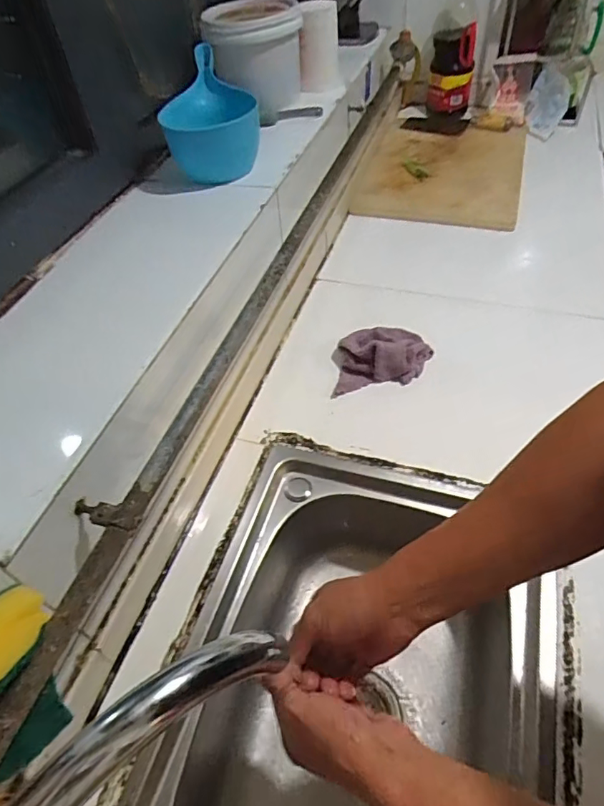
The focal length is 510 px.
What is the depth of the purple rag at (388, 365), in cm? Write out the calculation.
Edge pixels: (336, 366), (432, 349)
Actual size: about 15.2 cm
Apparent size = sqrt((432 - 336)^2 + (366 - 349)^2) = 97 px
Depth = focal length * actual size / apparent size = 510 * 15.2 / 97 = 79.9 cm
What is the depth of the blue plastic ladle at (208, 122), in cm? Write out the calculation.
Edge pixels: (208, 43), (208, 185)
Actual size: about 21.3 cm
Apparent size = 185 - 43 = 142 px
Depth = focal length * actual size / apparent size = 510 * 21.3 / 142 = 76.5 cm
